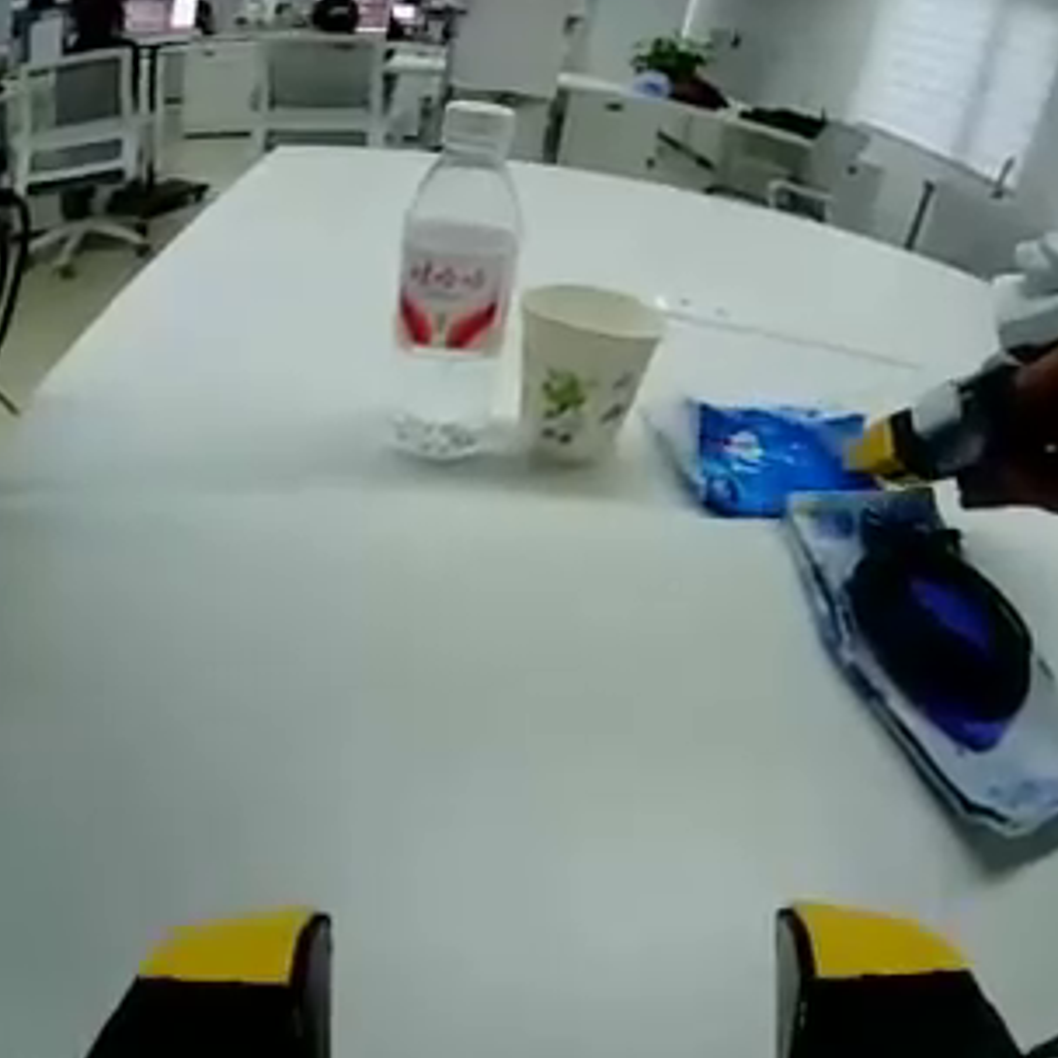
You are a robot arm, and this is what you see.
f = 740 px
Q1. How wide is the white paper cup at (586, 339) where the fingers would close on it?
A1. Approx. 6.1 cm

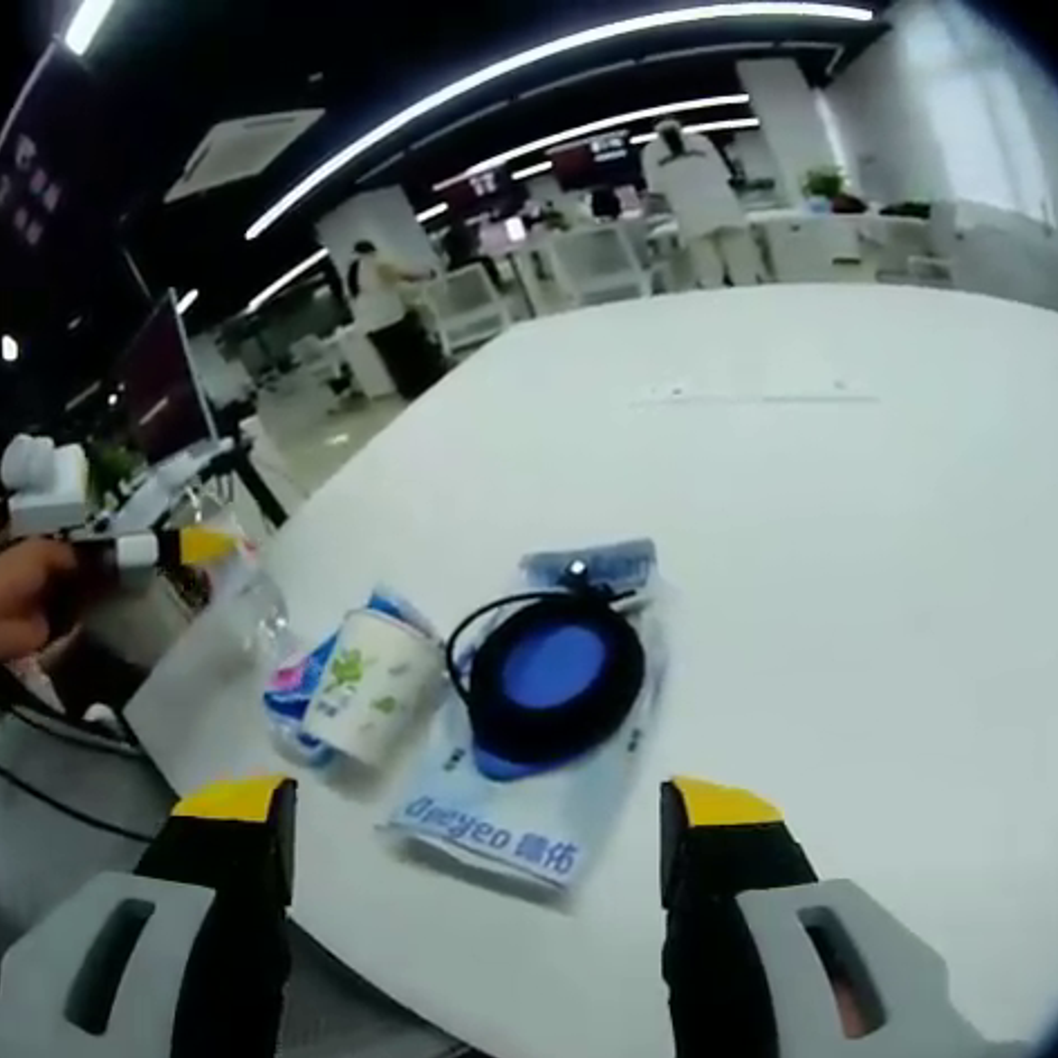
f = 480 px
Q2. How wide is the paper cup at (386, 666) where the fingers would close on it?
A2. Approx. 5.9 cm

